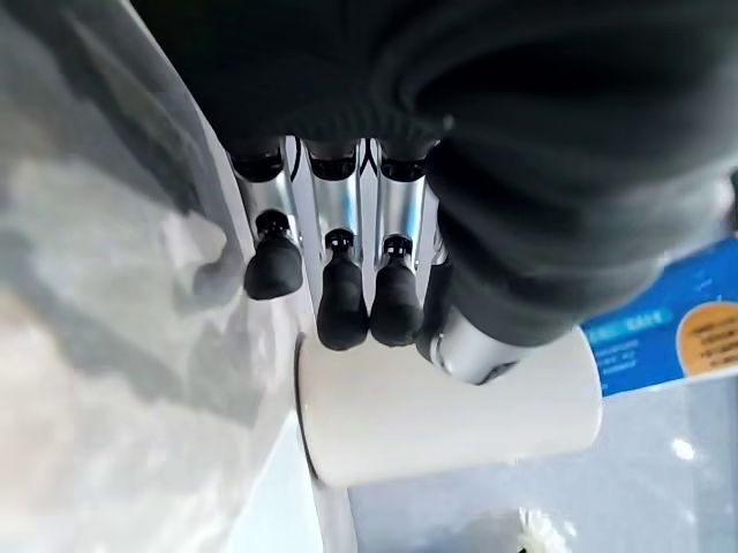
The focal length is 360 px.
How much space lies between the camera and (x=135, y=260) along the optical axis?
6.8 centimetres

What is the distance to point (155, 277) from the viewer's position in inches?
2.90

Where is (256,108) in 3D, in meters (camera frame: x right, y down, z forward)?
(-0.024, -0.037, 0.070)

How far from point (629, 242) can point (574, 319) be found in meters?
0.019

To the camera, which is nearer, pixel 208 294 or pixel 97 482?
pixel 97 482

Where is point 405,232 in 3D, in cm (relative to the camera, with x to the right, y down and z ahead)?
(1.0, -2.5, 13.4)

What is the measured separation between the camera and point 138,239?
0.070 m

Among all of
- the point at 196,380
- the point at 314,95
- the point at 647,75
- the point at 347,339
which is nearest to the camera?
the point at 647,75

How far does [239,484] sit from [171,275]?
0.060 metres

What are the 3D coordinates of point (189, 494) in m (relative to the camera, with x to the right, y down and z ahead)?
(-0.039, 0.041, 0.074)

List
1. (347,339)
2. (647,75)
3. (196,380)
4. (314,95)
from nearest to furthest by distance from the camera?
(647,75) < (314,95) < (196,380) < (347,339)

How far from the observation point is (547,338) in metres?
0.074

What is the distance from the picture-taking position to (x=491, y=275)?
0.063 metres

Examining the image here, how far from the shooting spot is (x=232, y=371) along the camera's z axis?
108mm

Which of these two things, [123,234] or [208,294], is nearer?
[123,234]

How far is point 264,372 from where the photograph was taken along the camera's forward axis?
0.467 ft

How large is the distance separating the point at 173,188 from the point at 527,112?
80mm

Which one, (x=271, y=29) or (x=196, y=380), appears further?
(x=196, y=380)

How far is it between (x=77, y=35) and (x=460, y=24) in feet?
0.211

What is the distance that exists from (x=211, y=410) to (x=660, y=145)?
0.099m

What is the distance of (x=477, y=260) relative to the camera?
2.51 inches

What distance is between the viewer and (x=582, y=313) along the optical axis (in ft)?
0.210
